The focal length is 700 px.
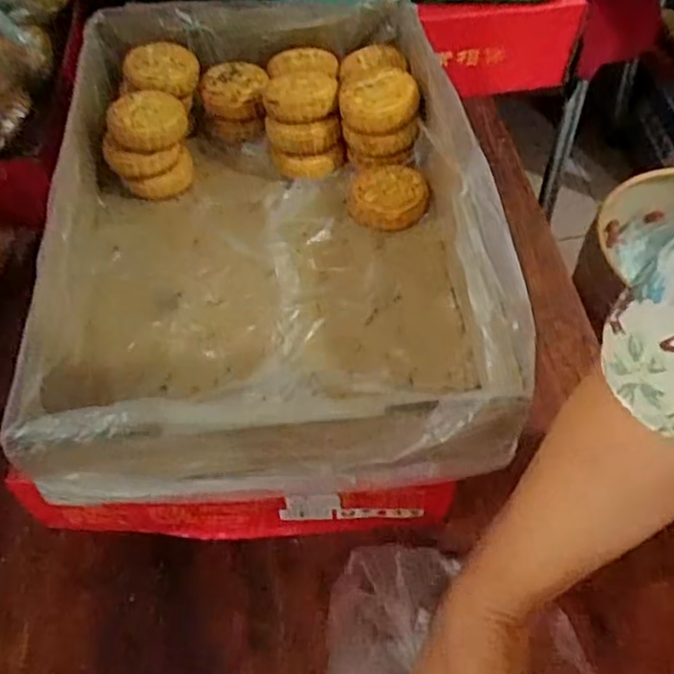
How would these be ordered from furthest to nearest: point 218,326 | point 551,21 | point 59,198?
point 551,21, point 218,326, point 59,198

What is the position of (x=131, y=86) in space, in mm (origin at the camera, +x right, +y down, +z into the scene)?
(-182, -222, 616)

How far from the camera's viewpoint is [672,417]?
32.8 cm

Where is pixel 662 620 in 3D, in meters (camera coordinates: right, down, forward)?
(0.233, 0.203, 0.502)

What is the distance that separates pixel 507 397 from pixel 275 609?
224 mm

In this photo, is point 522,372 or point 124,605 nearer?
point 522,372

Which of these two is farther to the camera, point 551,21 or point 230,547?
point 551,21

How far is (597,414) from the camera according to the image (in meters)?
0.369

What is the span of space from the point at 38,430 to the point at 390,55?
17.50 inches

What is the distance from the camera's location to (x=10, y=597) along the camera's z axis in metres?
0.498

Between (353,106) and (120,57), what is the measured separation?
217 millimetres

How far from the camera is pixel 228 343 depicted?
1.723ft

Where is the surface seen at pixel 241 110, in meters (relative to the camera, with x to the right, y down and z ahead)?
(-0.086, -0.203, 0.626)

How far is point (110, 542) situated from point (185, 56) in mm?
417

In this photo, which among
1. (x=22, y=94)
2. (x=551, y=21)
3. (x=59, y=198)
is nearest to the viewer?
(x=59, y=198)

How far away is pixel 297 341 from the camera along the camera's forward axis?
0.537 m

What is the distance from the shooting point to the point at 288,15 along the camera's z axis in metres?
0.623

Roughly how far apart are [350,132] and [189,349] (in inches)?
9.21

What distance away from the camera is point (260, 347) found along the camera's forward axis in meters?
0.526

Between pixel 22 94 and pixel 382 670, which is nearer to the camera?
pixel 382 670

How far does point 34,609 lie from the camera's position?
0.494 metres

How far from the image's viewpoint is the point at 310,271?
56.6 centimetres

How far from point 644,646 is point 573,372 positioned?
0.224 m
